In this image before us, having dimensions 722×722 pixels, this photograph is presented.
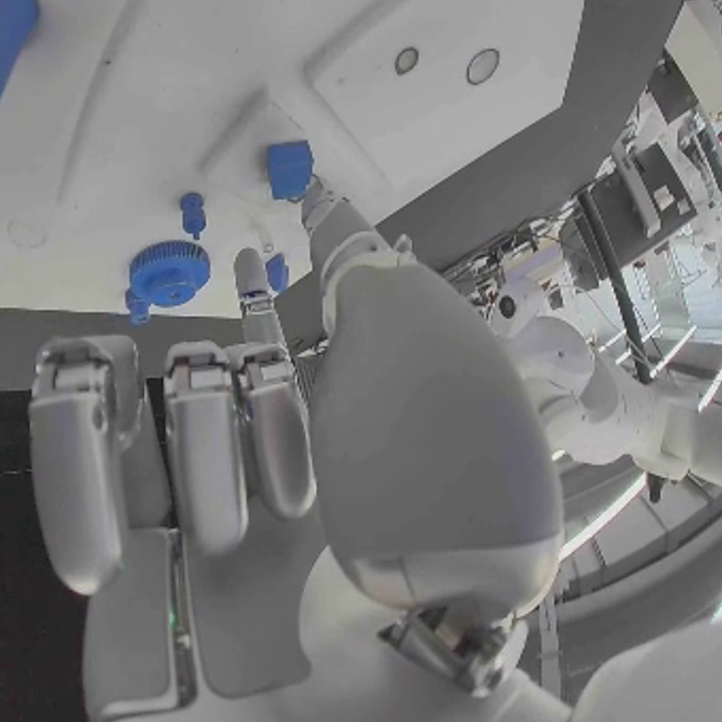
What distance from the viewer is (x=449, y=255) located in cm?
47.1

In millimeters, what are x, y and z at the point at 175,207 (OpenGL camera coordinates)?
(-108, 70, -133)

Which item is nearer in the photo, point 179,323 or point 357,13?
point 357,13

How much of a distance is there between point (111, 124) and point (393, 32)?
12.5 cm

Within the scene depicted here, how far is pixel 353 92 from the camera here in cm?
10.9

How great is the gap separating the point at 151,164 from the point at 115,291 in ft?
0.395

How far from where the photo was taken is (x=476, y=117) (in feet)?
0.518

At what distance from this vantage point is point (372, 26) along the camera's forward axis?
83 mm

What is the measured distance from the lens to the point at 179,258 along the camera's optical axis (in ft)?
0.522

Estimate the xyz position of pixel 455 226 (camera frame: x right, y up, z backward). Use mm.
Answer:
(131, 142, -358)

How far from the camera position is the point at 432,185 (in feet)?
0.756

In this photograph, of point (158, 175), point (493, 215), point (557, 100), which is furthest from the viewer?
point (493, 215)

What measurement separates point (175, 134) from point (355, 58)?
0.087 meters

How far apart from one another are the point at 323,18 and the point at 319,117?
0.151 ft

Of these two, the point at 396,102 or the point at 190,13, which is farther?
the point at 396,102

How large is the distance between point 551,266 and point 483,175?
24.60 inches

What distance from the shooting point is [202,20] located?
2.33 inches

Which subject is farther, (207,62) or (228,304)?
(228,304)

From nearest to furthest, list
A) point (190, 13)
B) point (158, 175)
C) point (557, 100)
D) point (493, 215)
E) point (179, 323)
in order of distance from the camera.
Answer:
point (190, 13) → point (158, 175) → point (557, 100) → point (179, 323) → point (493, 215)

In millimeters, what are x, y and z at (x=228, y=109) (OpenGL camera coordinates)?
(-59, 90, -98)

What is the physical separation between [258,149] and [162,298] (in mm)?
121

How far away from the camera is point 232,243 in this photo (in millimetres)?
192

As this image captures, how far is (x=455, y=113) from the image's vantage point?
148 millimetres
